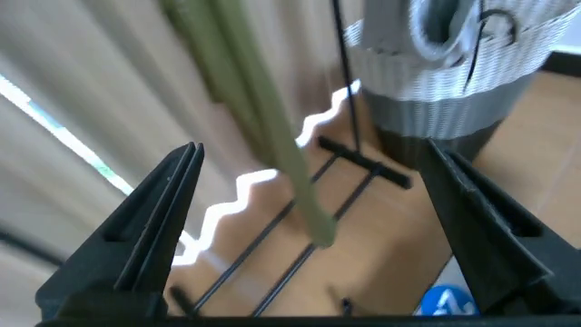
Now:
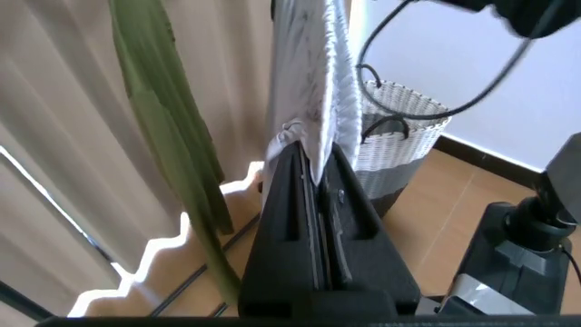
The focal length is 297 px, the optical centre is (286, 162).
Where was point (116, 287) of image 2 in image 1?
[181, 255]
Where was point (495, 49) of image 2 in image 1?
out of view
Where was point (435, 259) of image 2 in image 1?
[554, 207]
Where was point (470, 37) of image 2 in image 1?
out of view
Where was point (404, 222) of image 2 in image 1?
[503, 165]
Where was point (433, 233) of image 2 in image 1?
[547, 176]
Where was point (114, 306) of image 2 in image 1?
[184, 274]
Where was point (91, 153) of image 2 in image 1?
[130, 112]
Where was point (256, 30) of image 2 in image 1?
out of view
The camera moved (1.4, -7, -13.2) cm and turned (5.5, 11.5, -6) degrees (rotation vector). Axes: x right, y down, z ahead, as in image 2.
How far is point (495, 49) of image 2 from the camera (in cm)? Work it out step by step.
Match in image 1: out of view, so can't triangulate
Estimated depth ≈ 109.3 cm
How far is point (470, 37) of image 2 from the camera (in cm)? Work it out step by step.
Match in image 1: out of view, so can't triangulate
Estimated depth ≈ 112.7 cm
